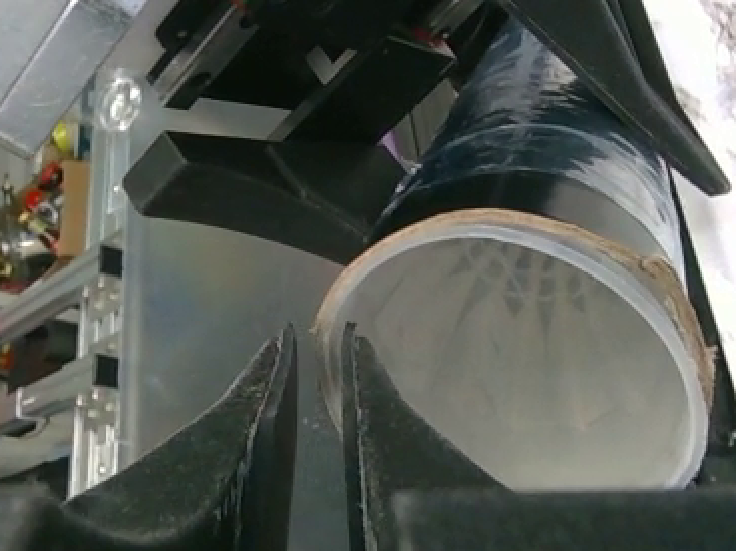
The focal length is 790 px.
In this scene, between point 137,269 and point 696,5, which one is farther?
point 137,269

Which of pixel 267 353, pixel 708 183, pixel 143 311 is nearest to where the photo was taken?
pixel 267 353

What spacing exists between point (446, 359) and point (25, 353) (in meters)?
0.843

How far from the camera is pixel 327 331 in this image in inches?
5.46

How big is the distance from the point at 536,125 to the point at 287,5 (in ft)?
0.195

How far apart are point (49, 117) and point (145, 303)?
25.66 inches

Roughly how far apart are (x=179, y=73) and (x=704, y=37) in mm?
353

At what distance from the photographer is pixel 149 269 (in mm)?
767

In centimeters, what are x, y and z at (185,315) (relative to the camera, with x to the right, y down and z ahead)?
(-16.4, 3.6, 70.7)

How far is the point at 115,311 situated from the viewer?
795 mm

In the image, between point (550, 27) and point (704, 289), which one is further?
point (704, 289)

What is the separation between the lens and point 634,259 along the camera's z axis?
12.1 cm

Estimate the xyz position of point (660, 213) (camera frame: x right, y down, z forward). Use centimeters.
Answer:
(5.8, -1.2, 15.5)

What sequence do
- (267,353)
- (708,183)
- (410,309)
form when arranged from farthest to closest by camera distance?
1. (708,183)
2. (410,309)
3. (267,353)

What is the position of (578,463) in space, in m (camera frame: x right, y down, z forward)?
(0.042, 0.038, 0.161)

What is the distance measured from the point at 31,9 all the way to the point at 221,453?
0.074 meters

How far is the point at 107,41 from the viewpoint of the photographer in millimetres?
121

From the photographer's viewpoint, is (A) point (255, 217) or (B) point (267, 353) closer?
(B) point (267, 353)

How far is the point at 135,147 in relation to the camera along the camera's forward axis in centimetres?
83.9

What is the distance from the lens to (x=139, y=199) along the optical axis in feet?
0.595

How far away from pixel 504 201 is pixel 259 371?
0.049 meters

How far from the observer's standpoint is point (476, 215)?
126 millimetres

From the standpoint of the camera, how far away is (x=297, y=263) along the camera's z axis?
0.618m
